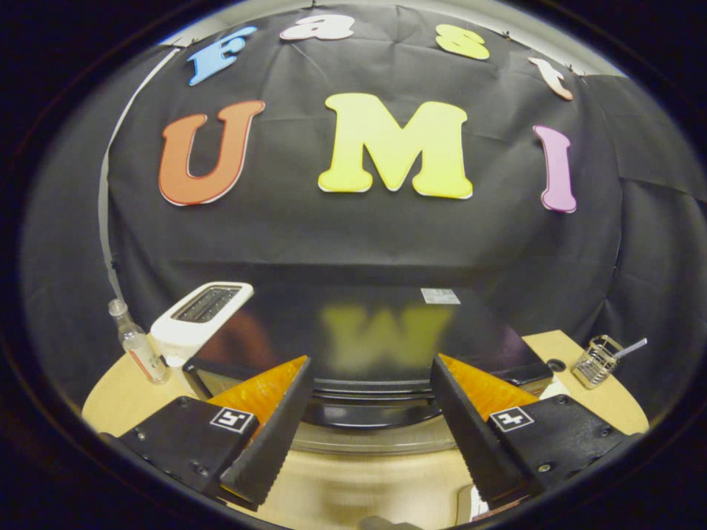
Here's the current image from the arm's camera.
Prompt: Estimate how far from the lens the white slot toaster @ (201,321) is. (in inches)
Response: 9.7 in.

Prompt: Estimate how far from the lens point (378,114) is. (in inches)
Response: 18.1 in.

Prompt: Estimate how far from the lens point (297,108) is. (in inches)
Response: 17.9 in.

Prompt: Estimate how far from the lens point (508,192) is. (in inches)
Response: 18.7 in.

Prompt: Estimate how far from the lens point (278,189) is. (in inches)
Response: 19.7 in.

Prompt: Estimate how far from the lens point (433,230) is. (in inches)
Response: 20.1 in.

